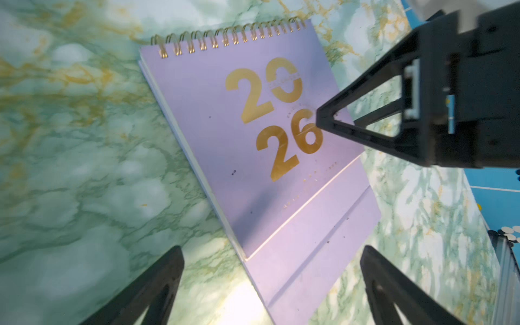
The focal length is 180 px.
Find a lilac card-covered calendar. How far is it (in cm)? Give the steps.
Position in the image: (241, 86)
Edge pixels: (218, 29), (341, 273)
Apparent span = √((341 − 218)² + (273 − 29)²) = 273 px
Physical span ≈ 22.2 cm
Depth = focal length × physical span ÷ apparent span = 180 × 22.2 ÷ 273 = 14.6 cm
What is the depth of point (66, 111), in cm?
9.3
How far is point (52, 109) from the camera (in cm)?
9.1
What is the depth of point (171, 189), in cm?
11.2
